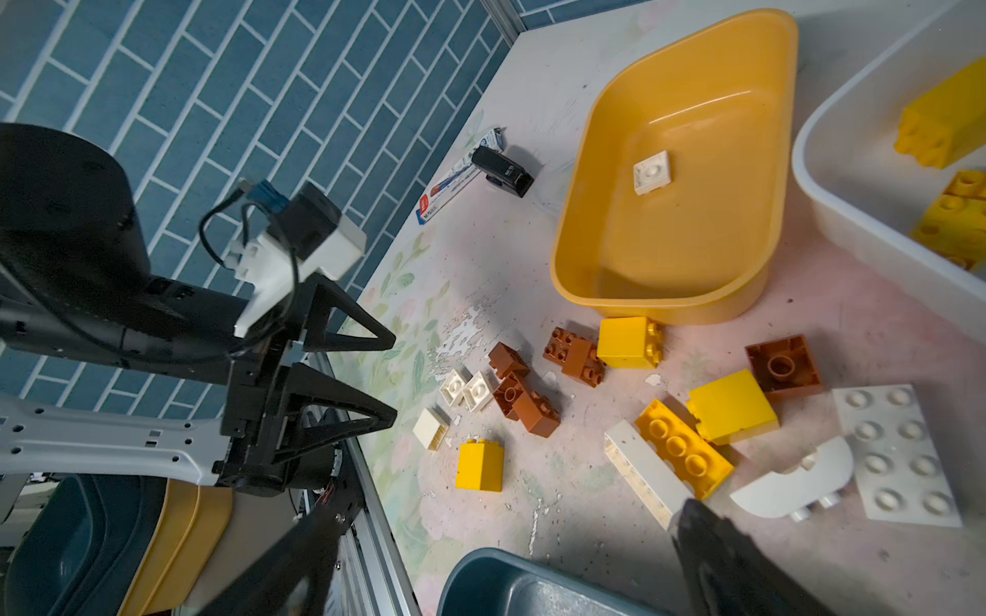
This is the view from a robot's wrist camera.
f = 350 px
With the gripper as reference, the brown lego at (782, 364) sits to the right.
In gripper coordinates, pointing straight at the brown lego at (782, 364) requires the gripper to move down.
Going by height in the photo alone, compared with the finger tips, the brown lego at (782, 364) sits higher.
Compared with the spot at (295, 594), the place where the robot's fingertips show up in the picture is higher.
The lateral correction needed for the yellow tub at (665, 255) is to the right.
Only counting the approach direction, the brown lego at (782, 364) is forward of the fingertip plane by 125 mm.
